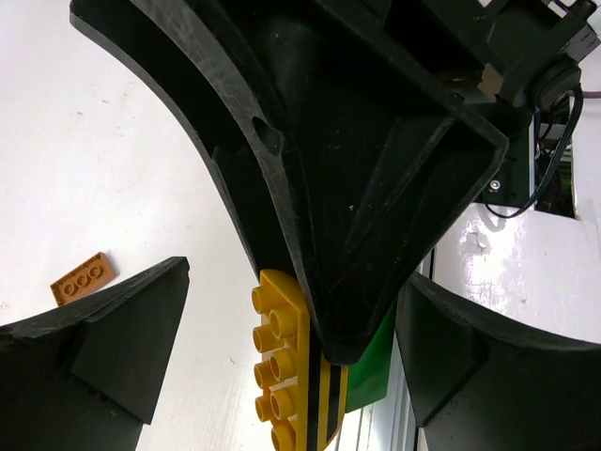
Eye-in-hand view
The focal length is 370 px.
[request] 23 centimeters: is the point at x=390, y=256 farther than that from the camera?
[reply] no
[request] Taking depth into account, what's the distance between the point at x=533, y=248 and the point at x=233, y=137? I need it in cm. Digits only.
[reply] 33.3
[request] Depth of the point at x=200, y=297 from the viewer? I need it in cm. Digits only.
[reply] 37.5
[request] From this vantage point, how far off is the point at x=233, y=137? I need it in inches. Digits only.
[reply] 4.6
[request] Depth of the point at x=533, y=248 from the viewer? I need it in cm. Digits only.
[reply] 34.3
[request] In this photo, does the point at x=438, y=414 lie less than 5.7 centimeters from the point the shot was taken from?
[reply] no
